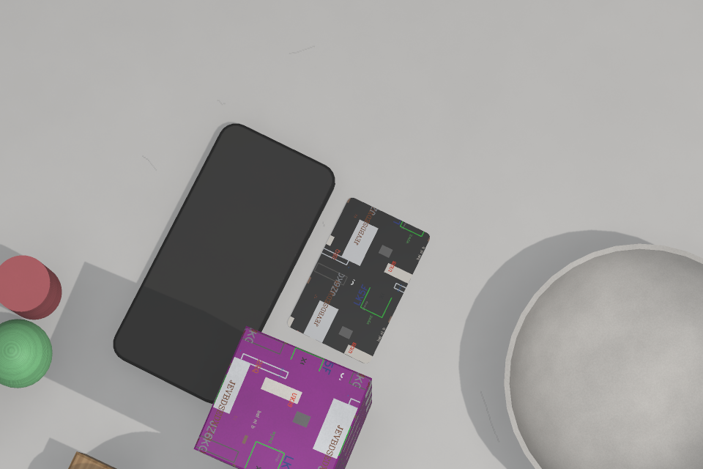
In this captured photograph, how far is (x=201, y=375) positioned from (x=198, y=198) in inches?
4.11

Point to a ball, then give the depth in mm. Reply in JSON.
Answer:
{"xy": [23, 353], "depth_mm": 1082}

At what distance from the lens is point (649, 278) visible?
1102 mm

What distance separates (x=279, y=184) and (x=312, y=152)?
2.9cm

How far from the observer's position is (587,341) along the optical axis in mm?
1114

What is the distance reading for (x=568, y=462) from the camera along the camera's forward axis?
1090 mm

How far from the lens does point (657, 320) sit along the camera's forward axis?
3.658ft

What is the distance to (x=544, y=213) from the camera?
1131mm

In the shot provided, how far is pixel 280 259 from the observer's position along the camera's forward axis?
1120 mm

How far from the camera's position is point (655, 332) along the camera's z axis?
3.657ft

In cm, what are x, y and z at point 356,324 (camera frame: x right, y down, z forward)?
(0.3, 5.3, 112.1)

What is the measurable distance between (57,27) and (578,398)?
383 millimetres

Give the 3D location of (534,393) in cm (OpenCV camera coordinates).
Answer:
(10.6, 9.1, 109.7)

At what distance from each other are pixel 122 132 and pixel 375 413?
226 mm

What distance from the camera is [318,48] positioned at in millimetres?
1147

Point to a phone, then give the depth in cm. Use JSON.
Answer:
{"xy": [223, 259], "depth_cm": 112.0}
